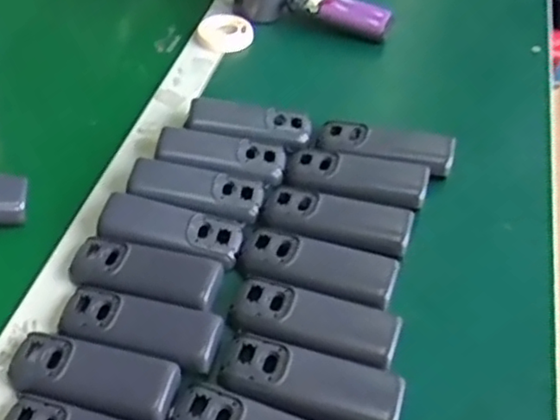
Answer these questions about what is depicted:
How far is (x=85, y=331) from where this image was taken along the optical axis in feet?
1.346

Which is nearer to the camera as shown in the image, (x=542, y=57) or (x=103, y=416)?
(x=103, y=416)

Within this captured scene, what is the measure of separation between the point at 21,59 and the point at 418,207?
0.538m

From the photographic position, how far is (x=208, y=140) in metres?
0.557

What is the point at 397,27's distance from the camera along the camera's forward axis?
891 millimetres

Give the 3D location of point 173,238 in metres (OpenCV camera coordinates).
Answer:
(-0.077, 0.021, 0.472)

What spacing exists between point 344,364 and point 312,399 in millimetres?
32

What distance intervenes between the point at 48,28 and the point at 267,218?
0.434 m

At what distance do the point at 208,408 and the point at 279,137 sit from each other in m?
0.263

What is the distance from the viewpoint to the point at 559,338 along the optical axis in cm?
47.1

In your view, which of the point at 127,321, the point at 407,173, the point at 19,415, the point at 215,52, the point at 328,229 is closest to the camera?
the point at 19,415

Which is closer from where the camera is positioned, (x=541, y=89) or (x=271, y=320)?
(x=271, y=320)

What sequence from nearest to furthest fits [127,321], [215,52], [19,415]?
[19,415], [127,321], [215,52]

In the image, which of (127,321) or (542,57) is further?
(542,57)

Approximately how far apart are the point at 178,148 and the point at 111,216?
90mm

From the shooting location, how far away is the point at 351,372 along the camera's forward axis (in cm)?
41.9

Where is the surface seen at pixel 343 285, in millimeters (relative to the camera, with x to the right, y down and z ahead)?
(39, 51, 465)

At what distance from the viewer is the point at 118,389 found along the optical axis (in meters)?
0.385

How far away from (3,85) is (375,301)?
24.48 inches

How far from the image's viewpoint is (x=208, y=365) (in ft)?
1.339

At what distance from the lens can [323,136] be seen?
579 millimetres

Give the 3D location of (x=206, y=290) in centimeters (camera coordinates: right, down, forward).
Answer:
(-5.0, 5.4, 44.3)

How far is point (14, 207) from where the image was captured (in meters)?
0.482
